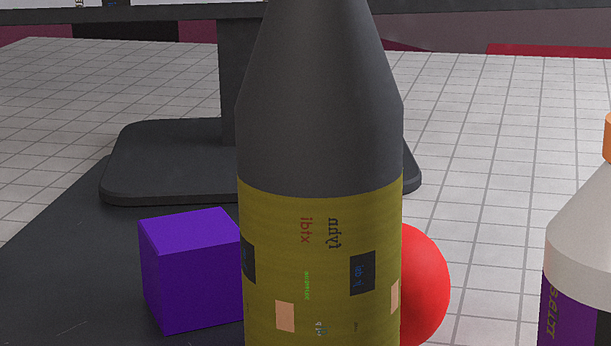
Prompt: Does the camera see the block at (192, 269) at a greater distance than point (457, 5)? Return a boolean.
Response: false

Prompt: Let me know the depth of point (260, 298). Report lengths in cm.
Response: 33.3 cm

Prompt: Which is farther from the spot the photo was taken from, point (88, 113) or point (207, 49)?
Response: point (207, 49)

Prompt: Camera-to-point (457, 244) range? Report lengths in cm.
Response: 55.1 cm

Prompt: Next, the distance between point (333, 17) and the block at (192, 269). Report lengths in cm.
Response: 18.4 cm

Prompt: So how far is point (355, 90) from point (207, 49)? Report lengths in cm.
Response: 77.1 cm

Prompt: Tell me the distance from the viewpoint to point (333, 17). Report lengths in cm.
Response: 30.1 cm

Prompt: Depth of point (355, 90) from the viewer? Report lengths in cm.
Response: 30.3 cm

